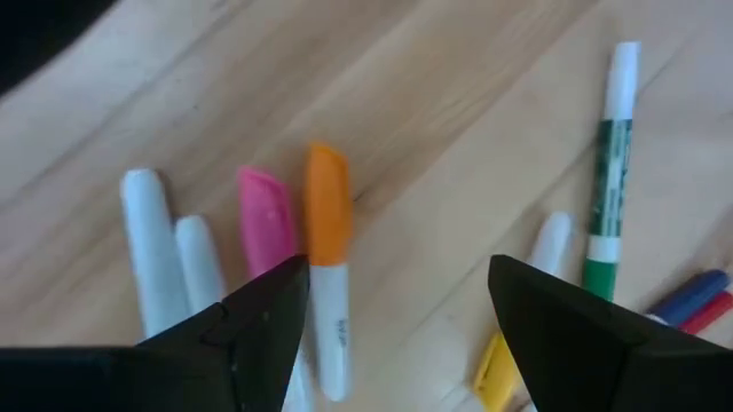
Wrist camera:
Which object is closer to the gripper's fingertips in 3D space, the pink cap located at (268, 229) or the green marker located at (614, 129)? The pink cap.
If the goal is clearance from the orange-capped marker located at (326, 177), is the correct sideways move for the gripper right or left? Right.
